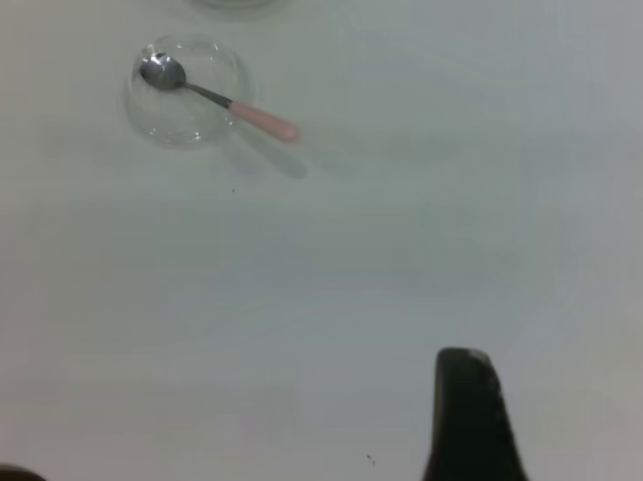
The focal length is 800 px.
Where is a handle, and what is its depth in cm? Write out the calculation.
Pixel: (269, 123)
Edges: (231, 103), (298, 137)
Apparent size = √((298 − 231)² + (137 − 103)²) = 75 px
True size ≈ 5.3 cm
Depth = focal length × true size / apparent size = 800 × 5.3 / 75 = 56.5 cm
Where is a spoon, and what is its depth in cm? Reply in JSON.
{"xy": [161, 70], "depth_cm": 56.0}
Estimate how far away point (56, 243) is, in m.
0.504
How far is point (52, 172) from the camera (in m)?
0.527
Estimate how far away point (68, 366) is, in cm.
46.7
